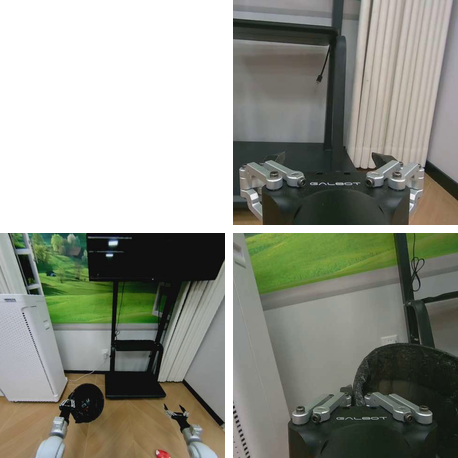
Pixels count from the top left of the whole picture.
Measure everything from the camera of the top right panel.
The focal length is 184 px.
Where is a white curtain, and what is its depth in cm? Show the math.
Position in the image: (397, 79)
Edge pixels: (353, 78), (437, 87)
Size in pixels = √((437 - 353)² + (87 - 78)²) = 84 px
True size ≈ 37.2 cm
Distance from the camera = focal length · true size / size in pixels = 184 · 37.2 / 84 = 81.5 cm
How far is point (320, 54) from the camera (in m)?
0.882
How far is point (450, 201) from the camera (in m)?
0.705
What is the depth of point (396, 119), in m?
0.819
